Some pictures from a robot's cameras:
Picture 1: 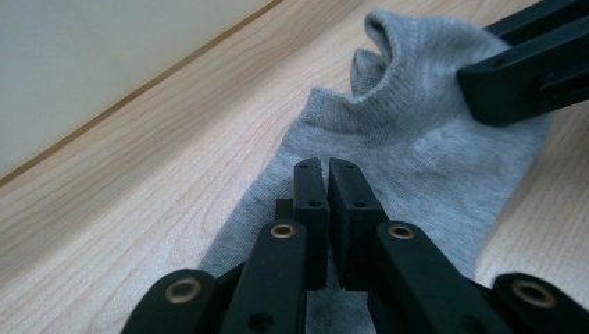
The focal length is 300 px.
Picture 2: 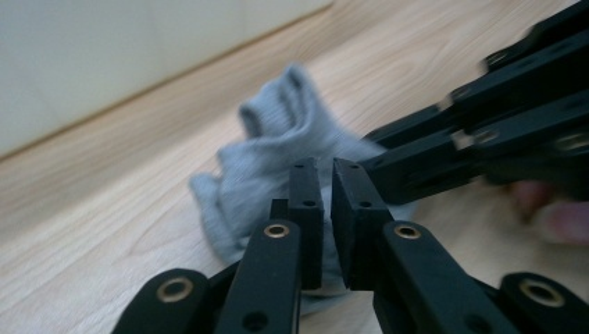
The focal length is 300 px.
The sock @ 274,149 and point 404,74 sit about 14cm from each other.
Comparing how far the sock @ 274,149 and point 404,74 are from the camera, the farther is point 404,74.
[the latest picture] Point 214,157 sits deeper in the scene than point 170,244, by 3cm.
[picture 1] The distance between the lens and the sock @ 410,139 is 10cm.
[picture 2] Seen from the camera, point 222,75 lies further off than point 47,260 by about 7cm.
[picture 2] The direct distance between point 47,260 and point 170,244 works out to 4cm.
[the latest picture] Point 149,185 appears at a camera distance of 13cm.
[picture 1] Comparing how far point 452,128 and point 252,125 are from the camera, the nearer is point 452,128.
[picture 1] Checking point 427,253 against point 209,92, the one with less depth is point 427,253.
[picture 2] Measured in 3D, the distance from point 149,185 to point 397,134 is 11cm.
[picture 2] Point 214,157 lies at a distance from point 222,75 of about 6cm.
